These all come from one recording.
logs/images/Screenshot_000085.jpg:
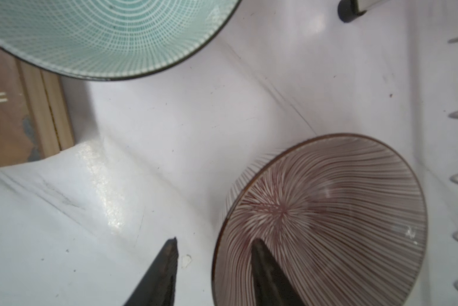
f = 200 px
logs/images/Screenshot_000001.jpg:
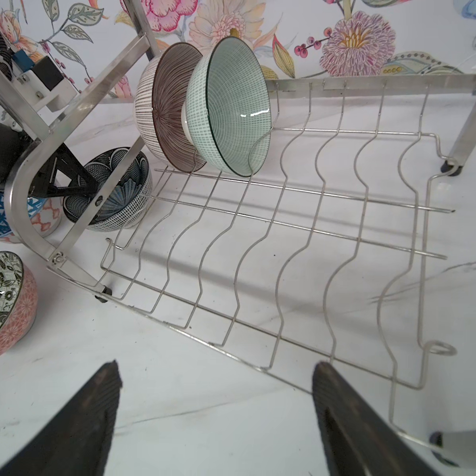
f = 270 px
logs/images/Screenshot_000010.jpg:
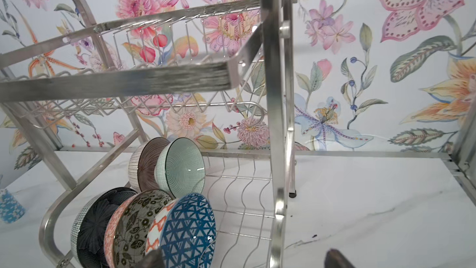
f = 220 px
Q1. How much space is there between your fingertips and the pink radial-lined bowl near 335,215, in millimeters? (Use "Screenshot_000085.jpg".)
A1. 96 mm

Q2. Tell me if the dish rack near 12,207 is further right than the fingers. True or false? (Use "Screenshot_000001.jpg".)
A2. False

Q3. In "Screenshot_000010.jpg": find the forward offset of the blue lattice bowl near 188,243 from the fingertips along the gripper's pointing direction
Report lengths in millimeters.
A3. 147 mm

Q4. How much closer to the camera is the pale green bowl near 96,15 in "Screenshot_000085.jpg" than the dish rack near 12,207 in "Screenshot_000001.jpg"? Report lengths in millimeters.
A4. 93 mm

